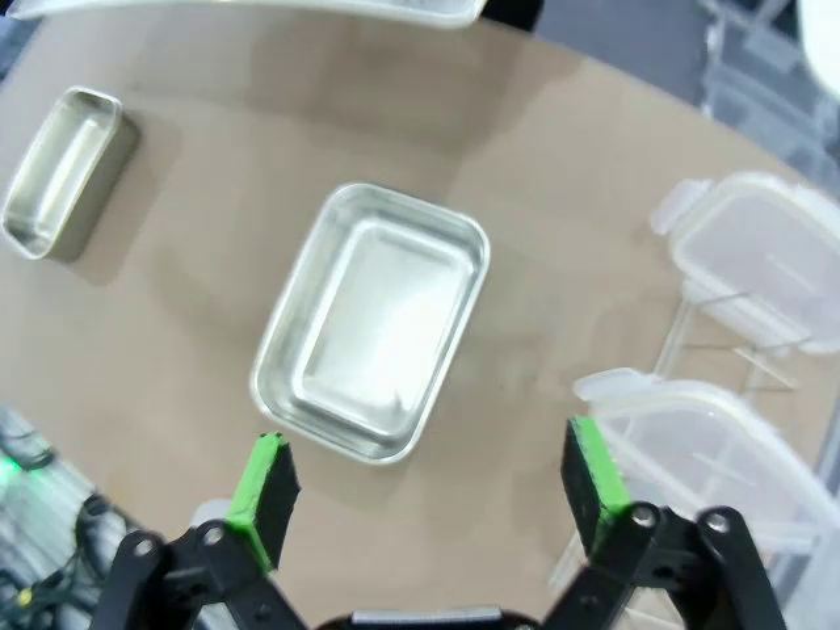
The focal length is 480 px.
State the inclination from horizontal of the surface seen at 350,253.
1°
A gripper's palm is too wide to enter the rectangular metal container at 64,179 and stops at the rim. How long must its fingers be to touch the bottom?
2.1 in
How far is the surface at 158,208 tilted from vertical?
90°
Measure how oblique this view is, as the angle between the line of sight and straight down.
9°
